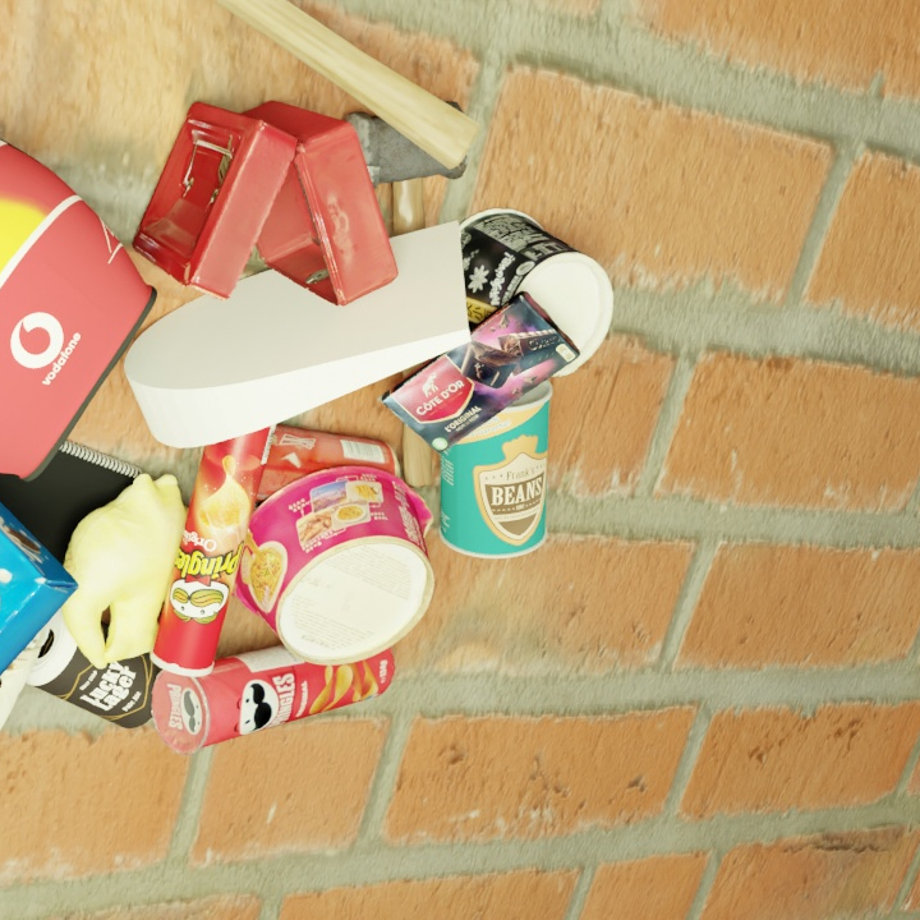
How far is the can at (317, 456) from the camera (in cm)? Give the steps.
Opposite edges: (254, 485), (398, 457)
Physical size across the view ≈ 12.4 cm
Size in the image = √((398 - 254)² + (485 - 457)²) = 147 px
Focal length ≈ 1170 px
Depth = focal length · physical size / size in the image = 1170 · 12.4 / 147 = 98.7 cm
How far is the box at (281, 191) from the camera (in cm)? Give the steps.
Opposite edges: (132, 241), (390, 241)
Physical size across the view ≈ 18.8 cm
Size in the image = 390 - 132 = 258 px
Depth = focal length · physical size / size in the image = 1170 · 18.8 / 258 = 85.3 cm
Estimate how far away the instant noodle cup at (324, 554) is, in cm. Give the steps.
Opposite edges: (236, 581), (435, 581)
Physical size across the view ≈ 16.7 cm
Size in the image = 435 - 236 = 199 px
Depth = focal length · physical size / size in the image = 1170 · 16.7 / 199 = 98.2 cm
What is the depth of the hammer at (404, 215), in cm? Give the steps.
Opposite edges: (366, 112), (426, 487)
Physical size across the view ≈ 31.7 cm
Size in the image = √((426 - 366)² + (487 - 112)²) = 380 px
Depth = focal length · physical size / size in the image = 1170 · 31.7 / 380 = 97.6 cm
